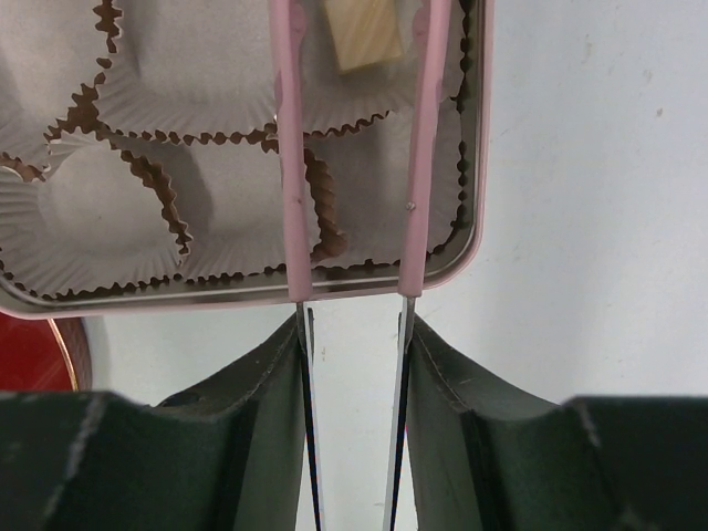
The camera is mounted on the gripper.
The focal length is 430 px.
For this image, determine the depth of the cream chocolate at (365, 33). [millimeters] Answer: 147 mm
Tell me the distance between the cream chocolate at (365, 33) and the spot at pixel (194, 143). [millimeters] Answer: 81 mm
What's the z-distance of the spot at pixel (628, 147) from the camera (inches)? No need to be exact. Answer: 7 in
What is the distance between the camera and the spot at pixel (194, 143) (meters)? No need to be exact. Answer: 0.18 m
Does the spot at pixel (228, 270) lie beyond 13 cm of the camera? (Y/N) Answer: Y
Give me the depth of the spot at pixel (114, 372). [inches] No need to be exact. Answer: 9 in
